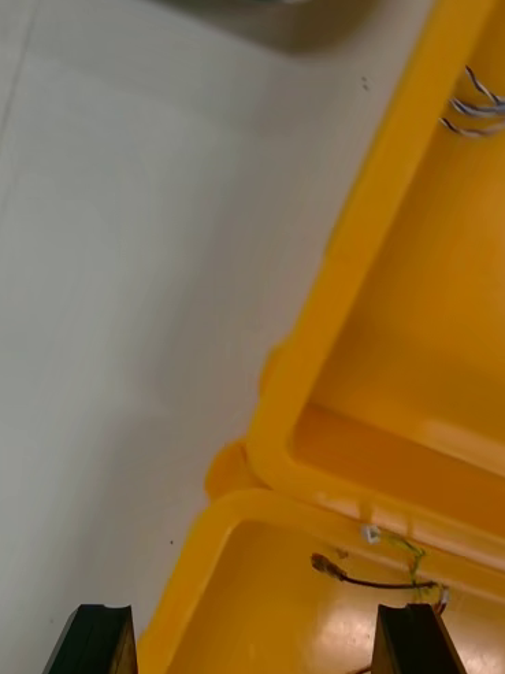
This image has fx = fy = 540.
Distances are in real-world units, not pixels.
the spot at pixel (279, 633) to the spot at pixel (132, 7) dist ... 32.8 centimeters.
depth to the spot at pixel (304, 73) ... 23.7 centimeters.
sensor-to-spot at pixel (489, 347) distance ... 26.5 centimeters.
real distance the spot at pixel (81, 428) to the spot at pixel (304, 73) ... 19.9 centimeters.
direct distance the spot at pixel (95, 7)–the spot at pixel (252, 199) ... 10.2 centimeters.
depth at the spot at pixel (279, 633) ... 30.8 centimeters.
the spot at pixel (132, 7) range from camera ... 23.0 centimeters.
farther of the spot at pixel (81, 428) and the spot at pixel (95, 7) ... The spot at pixel (81, 428).
